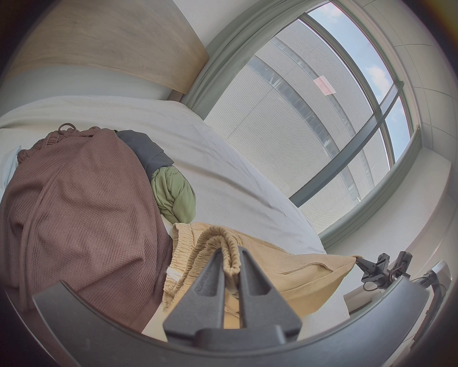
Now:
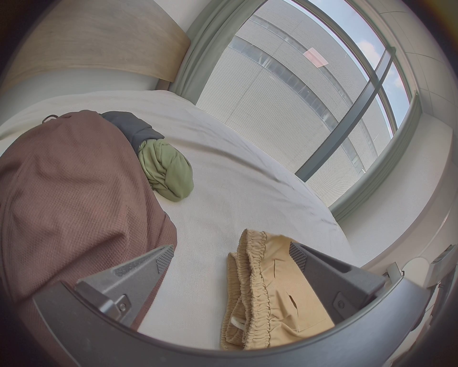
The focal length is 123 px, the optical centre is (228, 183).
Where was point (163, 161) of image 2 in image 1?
[172, 191]
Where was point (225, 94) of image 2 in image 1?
[233, 115]
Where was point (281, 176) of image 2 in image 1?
[275, 202]
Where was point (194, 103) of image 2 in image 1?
[203, 118]
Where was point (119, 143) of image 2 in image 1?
[135, 171]
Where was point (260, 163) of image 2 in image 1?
[256, 189]
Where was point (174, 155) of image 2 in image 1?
[182, 186]
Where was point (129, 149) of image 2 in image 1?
[144, 177]
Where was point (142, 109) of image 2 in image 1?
[155, 123]
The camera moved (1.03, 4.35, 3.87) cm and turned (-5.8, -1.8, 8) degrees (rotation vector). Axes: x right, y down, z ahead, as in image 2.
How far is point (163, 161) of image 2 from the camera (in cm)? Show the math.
In image 1: (172, 191)
Lens distortion: too large to triangulate
Depth by eye: about 19.0 cm
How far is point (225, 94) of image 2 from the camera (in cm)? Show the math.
In image 1: (233, 115)
Lens distortion: too large to triangulate
Depth by eye: about 95.4 cm
